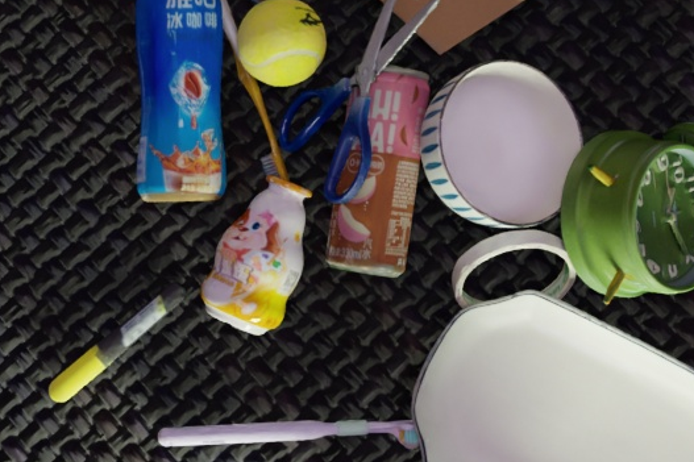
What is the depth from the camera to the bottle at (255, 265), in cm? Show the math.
Edges: (291, 182), (231, 327)
True size across the line of sight ≈ 11.2 cm
Size in the image = sqrt((291 - 231)^2 + (327 - 182)^2) = 157 px
Focal length ≈ 1210 px
Distance = focal length * true size / size in the image = 1210 * 11.2 / 157 = 86.3 cm
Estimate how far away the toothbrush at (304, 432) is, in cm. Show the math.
Edges: (159, 432), (418, 435)
True size across the line of sight ≈ 18.6 cm
Size in the image = sqrt((418 - 159)^2 + (435 - 432)^2) = 259 px
Distance = focal length * true size / size in the image = 1210 * 18.6 / 259 = 86.9 cm
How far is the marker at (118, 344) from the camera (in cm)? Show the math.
Edges: (49, 398), (186, 289)
True size across the line of sight ≈ 12.8 cm
Size in the image = sqrt((186 - 49)^2 + (398 - 289)^2) = 175 px
Distance = focal length * true size / size in the image = 1210 * 12.8 / 175 = 88.5 cm
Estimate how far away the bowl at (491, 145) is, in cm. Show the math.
Edges: (501, 61), (501, 228)
True size across the line of sight ≈ 11.8 cm
Size in the image = 228 - 61 = 167 px
Distance = focal length * true size / size in the image = 1210 * 11.8 / 167 = 85.5 cm
